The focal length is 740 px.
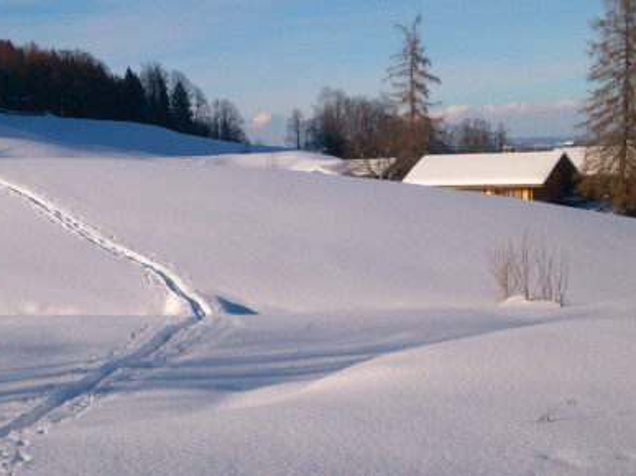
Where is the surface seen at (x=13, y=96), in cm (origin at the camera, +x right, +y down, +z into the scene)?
(-2500, -1180, 5821)

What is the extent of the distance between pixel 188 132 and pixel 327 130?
14450 millimetres

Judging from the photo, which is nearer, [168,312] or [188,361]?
[188,361]

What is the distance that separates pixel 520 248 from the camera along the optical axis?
15.4 m

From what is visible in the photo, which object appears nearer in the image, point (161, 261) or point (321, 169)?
point (161, 261)

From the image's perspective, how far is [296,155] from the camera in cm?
5641

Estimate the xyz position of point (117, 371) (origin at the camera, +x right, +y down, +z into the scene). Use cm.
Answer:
(-170, 115, 614)

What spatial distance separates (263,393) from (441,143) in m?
42.9

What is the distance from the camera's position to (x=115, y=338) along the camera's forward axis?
24.2 feet

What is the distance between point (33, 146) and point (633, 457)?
37.8 m

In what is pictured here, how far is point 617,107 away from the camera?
36.1m

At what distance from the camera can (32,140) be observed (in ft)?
133

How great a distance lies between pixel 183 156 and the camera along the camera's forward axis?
49272 mm

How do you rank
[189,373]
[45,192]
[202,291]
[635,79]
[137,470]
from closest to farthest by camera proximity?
[137,470]
[189,373]
[202,291]
[45,192]
[635,79]

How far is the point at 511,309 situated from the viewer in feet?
33.0

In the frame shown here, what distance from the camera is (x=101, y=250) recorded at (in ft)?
39.5

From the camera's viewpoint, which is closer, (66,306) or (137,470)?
(137,470)

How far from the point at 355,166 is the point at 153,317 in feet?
120

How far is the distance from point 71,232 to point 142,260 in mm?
2034

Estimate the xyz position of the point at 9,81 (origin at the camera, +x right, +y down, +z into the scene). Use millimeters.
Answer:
(-25312, -12982, 57933)

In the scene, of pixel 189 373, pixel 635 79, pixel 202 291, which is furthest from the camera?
pixel 635 79

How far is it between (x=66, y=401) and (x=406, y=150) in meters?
40.0

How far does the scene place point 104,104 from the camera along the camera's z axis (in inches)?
2676
